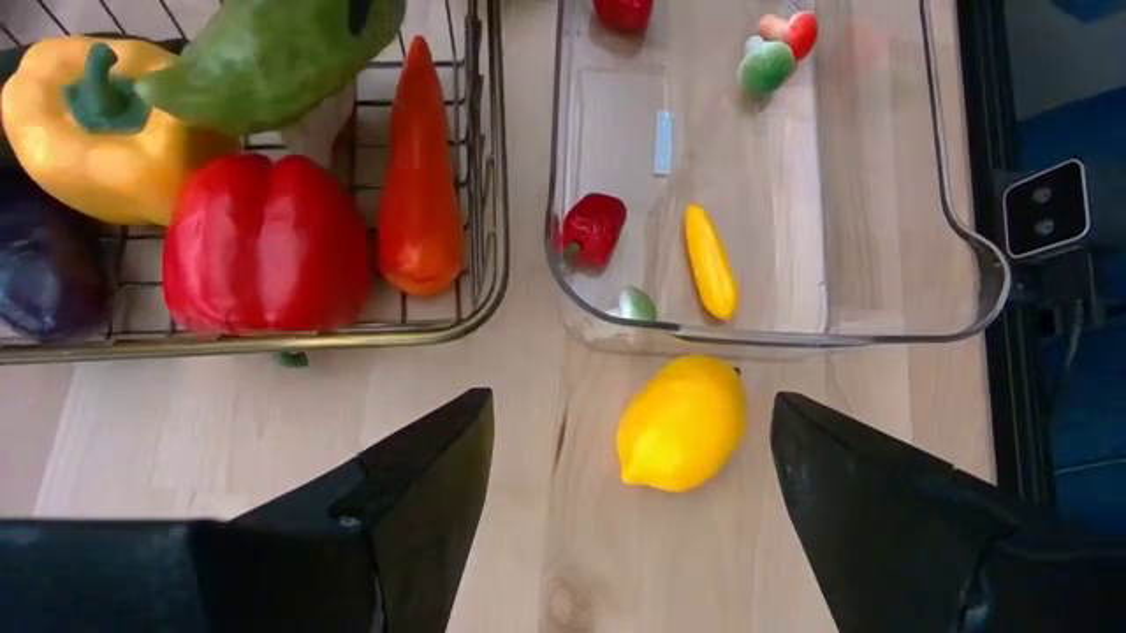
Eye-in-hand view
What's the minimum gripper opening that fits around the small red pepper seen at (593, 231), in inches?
1.1 in
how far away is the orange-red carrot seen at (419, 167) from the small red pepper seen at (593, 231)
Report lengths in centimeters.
8.8 cm
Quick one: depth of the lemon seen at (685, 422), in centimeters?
25.0 cm
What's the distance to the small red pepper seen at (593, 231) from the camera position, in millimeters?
281 mm
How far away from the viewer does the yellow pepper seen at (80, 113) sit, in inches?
8.9 in
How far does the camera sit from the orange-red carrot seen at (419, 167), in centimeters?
26.7 cm
